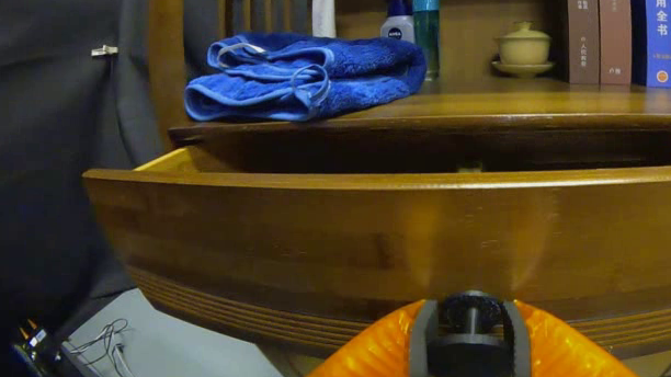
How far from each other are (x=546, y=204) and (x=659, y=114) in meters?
0.153

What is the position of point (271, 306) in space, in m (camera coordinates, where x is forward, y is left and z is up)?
(0.177, 0.038, -0.068)

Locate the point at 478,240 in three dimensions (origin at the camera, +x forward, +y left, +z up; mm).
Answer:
(121, -50, -22)

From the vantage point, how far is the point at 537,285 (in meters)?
0.120

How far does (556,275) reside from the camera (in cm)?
11.5

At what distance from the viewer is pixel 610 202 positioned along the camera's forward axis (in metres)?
0.097

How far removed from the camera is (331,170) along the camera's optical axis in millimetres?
286

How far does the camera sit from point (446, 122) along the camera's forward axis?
0.215 m

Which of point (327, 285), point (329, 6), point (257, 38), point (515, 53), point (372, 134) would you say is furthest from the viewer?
point (329, 6)

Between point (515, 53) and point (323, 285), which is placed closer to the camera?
point (323, 285)

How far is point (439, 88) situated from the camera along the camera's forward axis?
0.356m

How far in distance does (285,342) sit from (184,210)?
0.298ft

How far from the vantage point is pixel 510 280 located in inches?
4.83

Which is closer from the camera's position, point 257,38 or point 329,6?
point 257,38

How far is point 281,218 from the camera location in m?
0.149

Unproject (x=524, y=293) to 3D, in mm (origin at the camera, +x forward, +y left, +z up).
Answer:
(123, -71, -50)

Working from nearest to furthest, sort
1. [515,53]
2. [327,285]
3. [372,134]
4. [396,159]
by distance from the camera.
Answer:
[327,285]
[372,134]
[396,159]
[515,53]

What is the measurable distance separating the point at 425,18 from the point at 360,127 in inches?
11.48

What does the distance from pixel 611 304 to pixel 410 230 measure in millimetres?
94

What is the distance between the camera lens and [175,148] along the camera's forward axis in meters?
0.315

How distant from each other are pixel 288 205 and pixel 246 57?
223 millimetres

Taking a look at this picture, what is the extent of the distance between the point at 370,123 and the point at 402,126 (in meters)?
0.022

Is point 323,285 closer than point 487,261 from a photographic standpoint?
No
